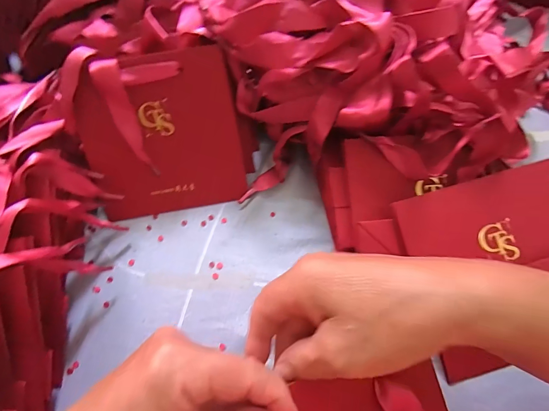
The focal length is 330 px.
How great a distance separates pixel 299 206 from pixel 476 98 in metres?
0.166

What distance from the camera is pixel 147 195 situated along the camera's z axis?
0.311 m

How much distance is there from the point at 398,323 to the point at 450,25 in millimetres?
229

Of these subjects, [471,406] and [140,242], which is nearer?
[471,406]

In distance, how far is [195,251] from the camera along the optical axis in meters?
0.301

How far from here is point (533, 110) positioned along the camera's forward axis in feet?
1.146

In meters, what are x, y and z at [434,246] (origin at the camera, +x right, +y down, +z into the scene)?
(0.119, 0.030, 0.245)

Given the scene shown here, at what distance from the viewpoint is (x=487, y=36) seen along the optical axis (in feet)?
1.021

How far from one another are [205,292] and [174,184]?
106mm

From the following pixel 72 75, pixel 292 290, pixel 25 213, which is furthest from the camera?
pixel 72 75

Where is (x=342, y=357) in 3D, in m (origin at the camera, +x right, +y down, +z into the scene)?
(0.033, 0.073, 0.158)

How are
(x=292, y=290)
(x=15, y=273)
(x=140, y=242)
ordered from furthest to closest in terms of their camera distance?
(x=140, y=242), (x=15, y=273), (x=292, y=290)

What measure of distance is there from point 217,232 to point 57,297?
136mm

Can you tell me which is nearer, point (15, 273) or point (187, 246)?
point (15, 273)

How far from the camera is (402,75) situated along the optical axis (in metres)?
0.232

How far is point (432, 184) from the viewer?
0.904 ft

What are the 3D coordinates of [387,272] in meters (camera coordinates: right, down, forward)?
(0.056, 0.033, 0.162)

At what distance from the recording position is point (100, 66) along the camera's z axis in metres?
0.262

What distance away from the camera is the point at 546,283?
0.491 ft

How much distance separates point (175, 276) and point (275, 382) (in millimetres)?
153

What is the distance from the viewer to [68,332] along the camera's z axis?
0.275 metres

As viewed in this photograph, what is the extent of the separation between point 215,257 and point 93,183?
0.415 ft

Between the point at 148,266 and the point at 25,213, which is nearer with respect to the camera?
the point at 25,213
